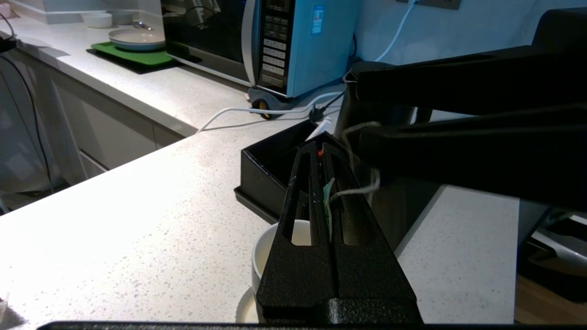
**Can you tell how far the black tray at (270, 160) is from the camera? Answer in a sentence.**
The black tray at (270, 160) has a depth from the camera of 16.8 in.

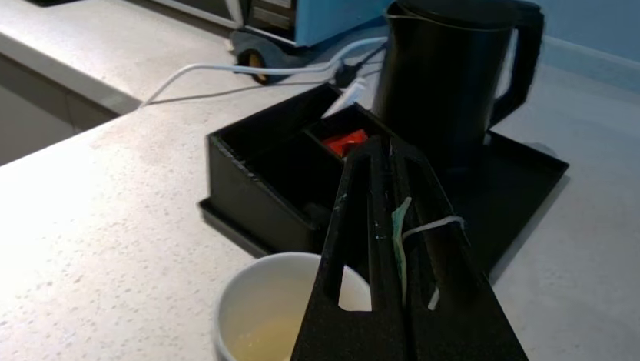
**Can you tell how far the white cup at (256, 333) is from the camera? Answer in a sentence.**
The white cup at (256, 333) has a depth from the camera of 12.3 in.

